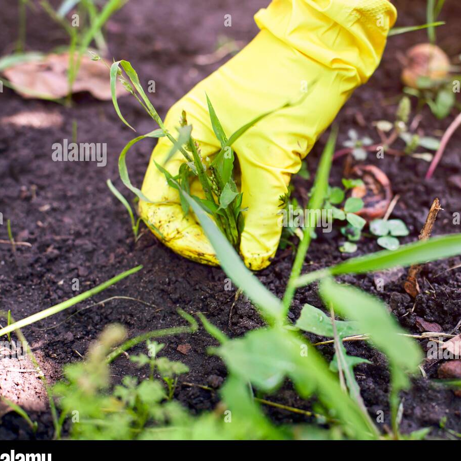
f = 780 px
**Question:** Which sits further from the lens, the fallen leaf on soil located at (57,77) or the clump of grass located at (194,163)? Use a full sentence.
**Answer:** Of the two, the clump of grass located at (194,163) and the fallen leaf on soil located at (57,77), the farther is the fallen leaf on soil.

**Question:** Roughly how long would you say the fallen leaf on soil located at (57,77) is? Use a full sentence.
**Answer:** In the real world, the longest dimension of the fallen leaf on soil located at (57,77) is about 8.7 cm.

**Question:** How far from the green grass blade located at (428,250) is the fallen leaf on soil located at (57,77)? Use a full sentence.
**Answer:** The straight-line distance between the fallen leaf on soil located at (57,77) and the green grass blade located at (428,250) is 34.5 cm.

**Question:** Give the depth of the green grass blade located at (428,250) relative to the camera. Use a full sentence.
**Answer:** The range from the camera to the green grass blade located at (428,250) is 37.8 cm.

